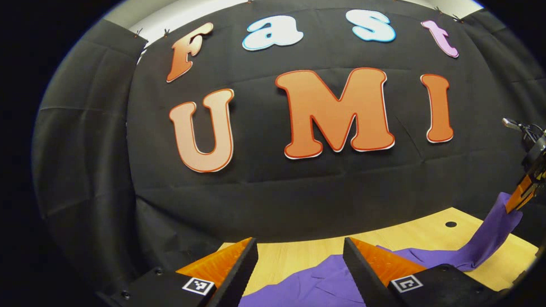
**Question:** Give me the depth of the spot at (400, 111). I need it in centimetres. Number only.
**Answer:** 53.0

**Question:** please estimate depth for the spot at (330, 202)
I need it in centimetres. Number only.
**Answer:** 65.3

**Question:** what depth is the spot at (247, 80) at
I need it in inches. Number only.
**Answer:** 25.5

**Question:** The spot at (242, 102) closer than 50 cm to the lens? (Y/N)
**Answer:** N.

